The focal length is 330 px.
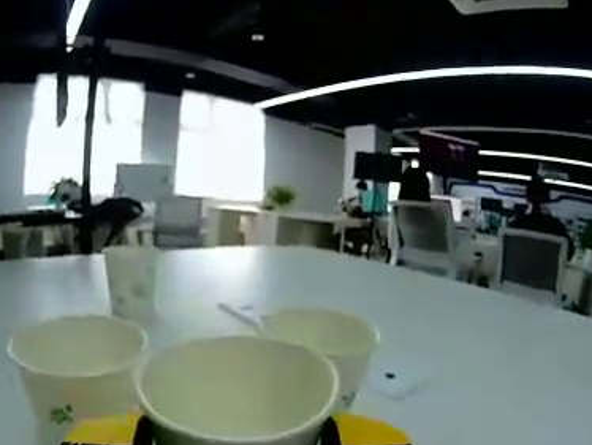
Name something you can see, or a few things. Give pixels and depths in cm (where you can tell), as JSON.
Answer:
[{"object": "white table", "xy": [532, 418]}, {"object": "white paper cup", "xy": [236, 429], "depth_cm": 11.8}]

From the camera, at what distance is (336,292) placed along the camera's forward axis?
0.59 m

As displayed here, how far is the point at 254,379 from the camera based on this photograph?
0.399 ft

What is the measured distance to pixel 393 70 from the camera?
4024 millimetres

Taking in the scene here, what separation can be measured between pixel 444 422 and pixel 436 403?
3.0 cm

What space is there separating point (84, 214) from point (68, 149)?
164.97 inches

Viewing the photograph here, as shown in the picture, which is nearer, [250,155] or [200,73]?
[200,73]

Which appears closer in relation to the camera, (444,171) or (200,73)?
(444,171)

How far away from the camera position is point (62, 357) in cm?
13.6

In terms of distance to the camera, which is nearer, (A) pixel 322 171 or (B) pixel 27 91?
(B) pixel 27 91

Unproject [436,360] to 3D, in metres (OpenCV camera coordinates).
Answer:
(0.163, 0.145, 0.329)

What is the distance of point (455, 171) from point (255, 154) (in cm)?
418.8

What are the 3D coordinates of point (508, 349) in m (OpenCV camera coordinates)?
(0.299, 0.154, 0.365)

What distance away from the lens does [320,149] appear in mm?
7050

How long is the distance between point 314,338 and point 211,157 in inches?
223.75

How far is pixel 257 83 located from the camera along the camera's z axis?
4.88m

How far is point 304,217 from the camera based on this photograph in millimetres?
3977

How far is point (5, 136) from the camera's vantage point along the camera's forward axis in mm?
3273
